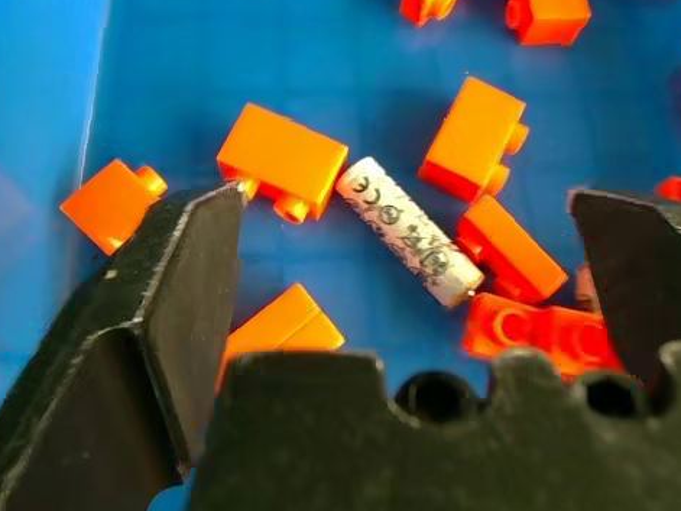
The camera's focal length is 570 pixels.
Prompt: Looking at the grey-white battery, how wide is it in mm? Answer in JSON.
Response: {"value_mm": 14}

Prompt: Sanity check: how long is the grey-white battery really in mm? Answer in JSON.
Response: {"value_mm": 47}

